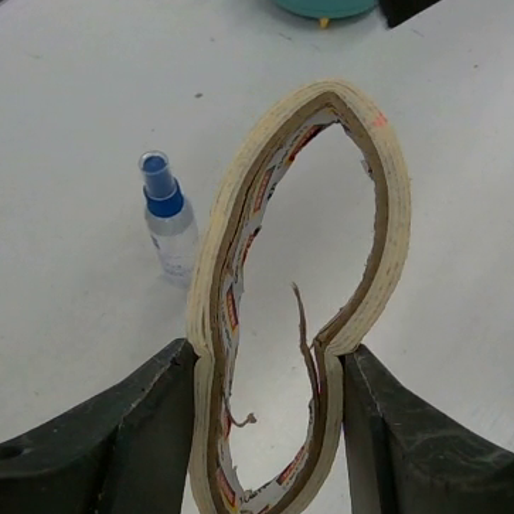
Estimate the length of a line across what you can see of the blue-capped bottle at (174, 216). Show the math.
Actual size ≈ 3.1 cm
Opposite edges: (147, 226), (193, 211)
Size in the image = √((193 - 147)² + (226 - 211)²) = 48 px
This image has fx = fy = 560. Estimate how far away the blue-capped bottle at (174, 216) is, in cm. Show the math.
Distance from the camera = focal length × actual size / size in the image = 560 × 3.1 / 48 = 36.2 cm
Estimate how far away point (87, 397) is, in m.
0.387
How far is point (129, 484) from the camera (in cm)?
8.8
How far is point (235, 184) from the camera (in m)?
0.135
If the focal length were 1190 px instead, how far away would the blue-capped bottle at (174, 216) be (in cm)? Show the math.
Distance from the camera = focal length × actual size / size in the image = 1190 × 3.1 / 48 = 76.9 cm
